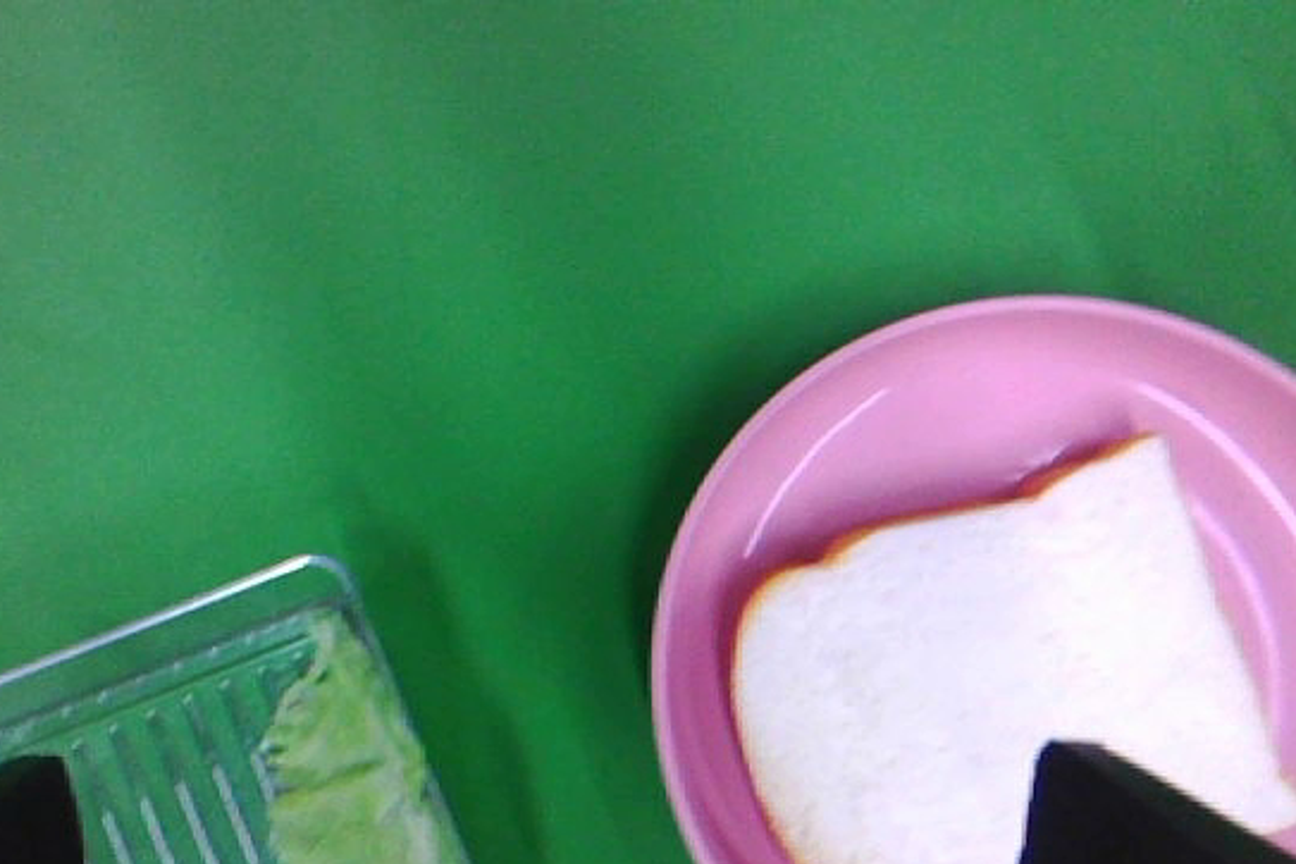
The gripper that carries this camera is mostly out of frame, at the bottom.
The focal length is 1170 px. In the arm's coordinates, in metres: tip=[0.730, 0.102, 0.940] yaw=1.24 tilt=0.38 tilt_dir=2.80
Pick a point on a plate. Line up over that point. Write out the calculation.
Plate: at (934, 411)
Where the gripper would land: (529, 648)
Error right in the picture ≈ 0.112 m
Error up in the picture ≈ 0.069 m
Picture right, in the arm's axes = (cos(yaw), sin(yaw)) = (cos(1.24), sin(1.24)) = (0.325, 0.946)
Picture up, in the arm's axes = (-sin(yaw), cos(yaw)) = (-0.946, 0.325)
Move = error right × picture right + error up × picture up = 0.112 × (0.325, 0.946) + 0.069 × (-0.946, 0.325) = (-0.029, 0.128) m
Goal = tip + move = (0.730, 0.102) + (-0.029, 0.128) = (0.701, 0.230) m
Length of the move = √((-0.029)² + 0.128²) = 0.131 m
Lined up already (within 0.02 m)? 0.131 ≥ 0.02, so no
